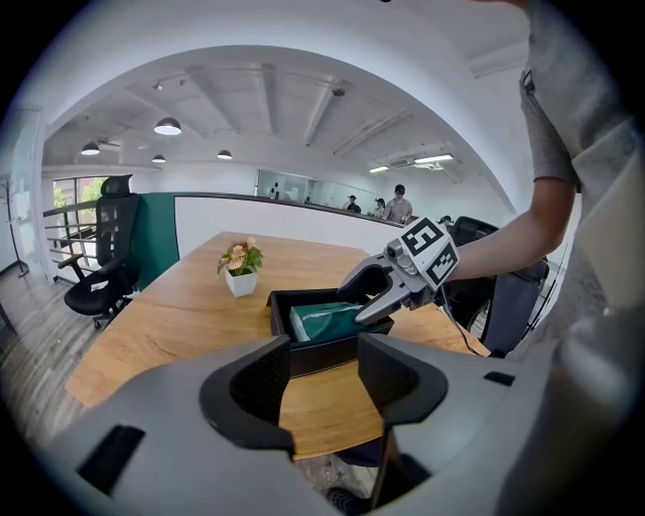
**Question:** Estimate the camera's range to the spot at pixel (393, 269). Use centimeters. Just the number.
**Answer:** 24.3

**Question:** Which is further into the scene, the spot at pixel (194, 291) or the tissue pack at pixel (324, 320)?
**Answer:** spot at pixel (194, 291)

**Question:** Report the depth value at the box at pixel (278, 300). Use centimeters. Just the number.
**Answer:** 27.4

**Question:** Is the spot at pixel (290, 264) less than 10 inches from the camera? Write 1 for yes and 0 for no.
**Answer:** 0

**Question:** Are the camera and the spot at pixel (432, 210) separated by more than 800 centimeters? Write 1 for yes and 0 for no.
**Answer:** 0

